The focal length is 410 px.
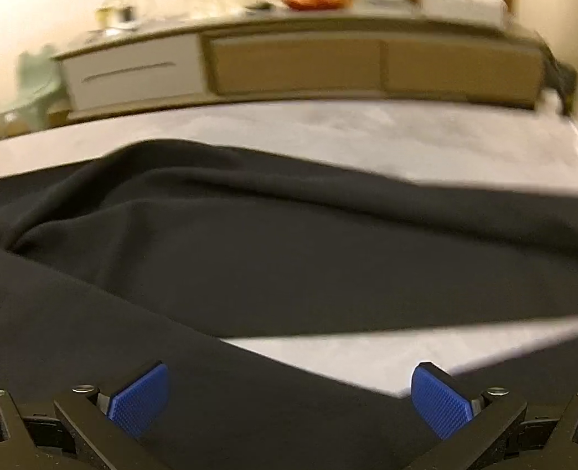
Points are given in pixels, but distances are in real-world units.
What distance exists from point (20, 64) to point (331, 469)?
7.278 ft

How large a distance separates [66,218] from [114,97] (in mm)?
1346

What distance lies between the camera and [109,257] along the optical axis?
268 mm

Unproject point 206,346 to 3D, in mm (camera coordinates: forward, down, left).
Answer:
(204, 57, 43)

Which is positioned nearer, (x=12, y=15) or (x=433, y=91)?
(x=433, y=91)

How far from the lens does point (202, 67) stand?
4.425ft

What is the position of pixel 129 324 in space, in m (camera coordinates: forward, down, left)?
(0.209, 0.047, 0.087)

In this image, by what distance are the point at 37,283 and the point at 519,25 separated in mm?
1698

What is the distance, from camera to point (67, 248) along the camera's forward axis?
0.920 ft

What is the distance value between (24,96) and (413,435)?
212.3 centimetres

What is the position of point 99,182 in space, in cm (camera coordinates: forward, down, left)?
(33.5, -4.9, 16.6)

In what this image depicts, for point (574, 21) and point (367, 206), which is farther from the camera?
point (574, 21)

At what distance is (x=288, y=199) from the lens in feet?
1.034

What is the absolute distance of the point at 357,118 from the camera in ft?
1.415

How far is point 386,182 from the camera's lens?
0.309 m

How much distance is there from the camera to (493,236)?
0.264 metres

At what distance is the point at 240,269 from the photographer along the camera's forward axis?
261 mm

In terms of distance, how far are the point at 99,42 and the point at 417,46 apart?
112.9 cm

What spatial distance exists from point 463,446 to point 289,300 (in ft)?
0.575

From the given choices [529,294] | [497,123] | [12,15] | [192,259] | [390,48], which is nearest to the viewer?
[529,294]

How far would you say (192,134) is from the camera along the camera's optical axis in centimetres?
43.2

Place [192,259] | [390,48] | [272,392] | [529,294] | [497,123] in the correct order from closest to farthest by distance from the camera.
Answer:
[272,392]
[529,294]
[192,259]
[497,123]
[390,48]

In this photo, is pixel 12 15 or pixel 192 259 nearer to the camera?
pixel 192 259
